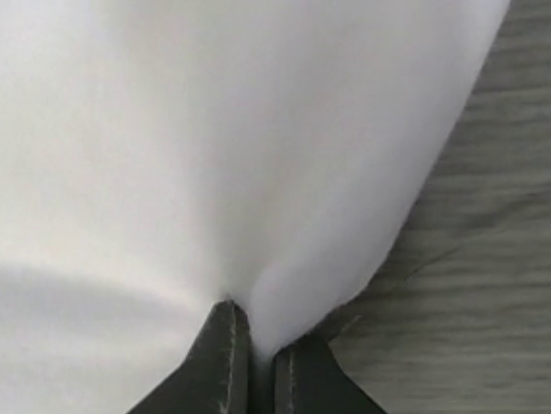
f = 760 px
- nearest pick (the spot at x=318, y=382, the spot at x=113, y=314): The spot at x=318, y=382
- nearest pick (the spot at x=26, y=401, the spot at x=505, y=84): The spot at x=505, y=84
- range the spot at x=509, y=8 to the spot at x=505, y=84: 1.3 centimeters
- the spot at x=202, y=306 depth estimate: 15.0 centimeters
- the spot at x=159, y=29 range from camera: 13.8 centimeters
- the spot at x=509, y=8 depth value: 13.1 centimeters
- direct distance the spot at x=202, y=306–the spot at x=26, y=401: 5.2 centimeters
